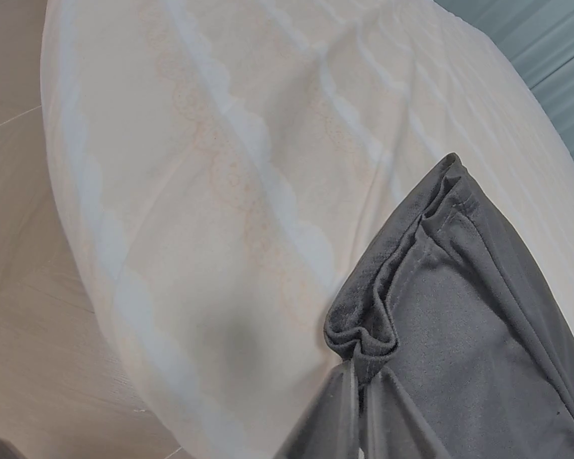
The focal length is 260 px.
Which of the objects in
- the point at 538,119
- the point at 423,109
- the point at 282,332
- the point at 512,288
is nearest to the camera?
the point at 282,332

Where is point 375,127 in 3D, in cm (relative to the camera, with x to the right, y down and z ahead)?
(5.7, -7.0, 16.2)

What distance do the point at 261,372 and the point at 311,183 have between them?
0.286 feet

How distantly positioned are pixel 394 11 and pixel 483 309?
406 mm

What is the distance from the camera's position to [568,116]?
0.77 m

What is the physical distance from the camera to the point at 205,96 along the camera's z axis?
127mm

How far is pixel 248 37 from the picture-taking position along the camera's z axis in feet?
0.51

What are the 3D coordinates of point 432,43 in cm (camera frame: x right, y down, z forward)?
(19.4, -28.1, 29.4)

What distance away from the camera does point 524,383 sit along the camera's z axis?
0.389 ft

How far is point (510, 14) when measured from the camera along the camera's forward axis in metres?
0.79

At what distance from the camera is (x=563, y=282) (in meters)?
0.20

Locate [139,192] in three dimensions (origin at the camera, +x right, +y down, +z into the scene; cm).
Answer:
(-5.9, -1.4, 10.2)

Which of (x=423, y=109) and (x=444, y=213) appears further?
(x=423, y=109)

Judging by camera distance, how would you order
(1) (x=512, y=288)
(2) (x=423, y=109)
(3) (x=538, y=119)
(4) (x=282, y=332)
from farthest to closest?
1. (3) (x=538, y=119)
2. (2) (x=423, y=109)
3. (1) (x=512, y=288)
4. (4) (x=282, y=332)

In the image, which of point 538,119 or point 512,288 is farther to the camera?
point 538,119

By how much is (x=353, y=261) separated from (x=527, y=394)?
0.17 metres

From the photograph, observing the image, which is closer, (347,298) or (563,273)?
(347,298)

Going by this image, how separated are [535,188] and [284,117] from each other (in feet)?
1.20

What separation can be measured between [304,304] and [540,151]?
584mm

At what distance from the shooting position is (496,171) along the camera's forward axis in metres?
0.21

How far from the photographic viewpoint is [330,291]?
11.3 centimetres

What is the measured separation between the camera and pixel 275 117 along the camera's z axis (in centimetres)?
13.4

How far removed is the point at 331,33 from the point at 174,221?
0.20 m
